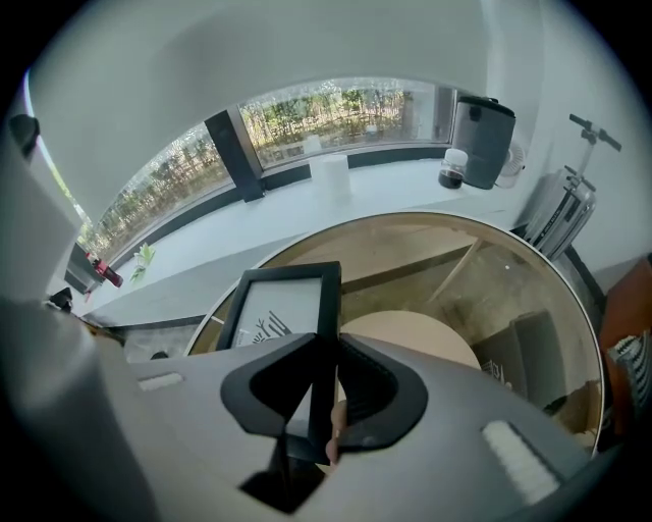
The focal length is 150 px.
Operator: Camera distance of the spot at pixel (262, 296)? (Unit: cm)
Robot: ~13.2 centimetres.
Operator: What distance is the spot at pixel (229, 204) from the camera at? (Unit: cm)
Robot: ~52.3 centimetres.
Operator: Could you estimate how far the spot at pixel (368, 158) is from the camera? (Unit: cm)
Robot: ~49.5 centimetres.
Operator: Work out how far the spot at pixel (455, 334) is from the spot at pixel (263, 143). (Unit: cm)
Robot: ~85.2 centimetres.
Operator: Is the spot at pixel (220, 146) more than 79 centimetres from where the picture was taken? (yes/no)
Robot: No.
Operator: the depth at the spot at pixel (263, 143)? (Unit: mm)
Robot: ~474 millimetres.
